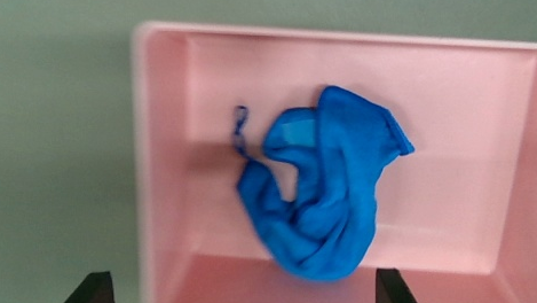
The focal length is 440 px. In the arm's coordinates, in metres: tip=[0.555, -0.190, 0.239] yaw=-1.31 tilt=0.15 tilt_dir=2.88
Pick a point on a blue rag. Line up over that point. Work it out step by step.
Blue rag: at (338, 142)
Going straight down, the gripper lands at: (278, 120)
Offset right in the picture ~ 0.050 m
Offset up in the picture ~ -0.013 m
Picture right, in the arm's axes = (cos(yaw), sin(yaw)) = (cos(-1.31), sin(-1.31)) = (0.258, -0.966)
Picture up, in the arm's axes = (-sin(yaw), cos(yaw)) = (0.966, 0.258)
Move = offset right * picture right + offset up * picture up = 0.050 * (0.258, -0.966) + (-0.013) * (0.966, 0.258) = (0.000, -0.052) m
Goal = tip + move = (0.555, -0.190) + (0.000, -0.052) = (0.555, -0.242) m
Length of the move = sqrt(0.000**2 + (-0.052)**2) = 0.052 m
Lined up before the move (within 0.02 m)? 0.052 >= 0.02, so no
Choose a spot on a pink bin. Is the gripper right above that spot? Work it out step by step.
Pink bin: at (489, 214)
Going straight down, the gripper lands at: (278, 120)
Offset right in the picture ~ 0.196 m
Offset up in the picture ~ -0.093 m
Picture right, in the arm's axes = (cos(yaw), sin(yaw)) = (cos(-1.31), sin(-1.31)) = (0.258, -0.966)
Picture up, in the arm's axes = (-sin(yaw), cos(yaw)) = (0.966, 0.258)
Move = offset right * picture right + offset up * picture up = 0.196 * (0.258, -0.966) + (-0.093) * (0.966, 0.258) = (-0.039, -0.213) m
Goal = tip + move = (0.555, -0.190) + (-0.039, -0.213) = (0.516, -0.403) m
Length of the move = sqrt((-0.039)**2 + (-0.213)**2) = 0.217 m
Lined up (within 0.02 m)? 0.217 >= 0.02, so no
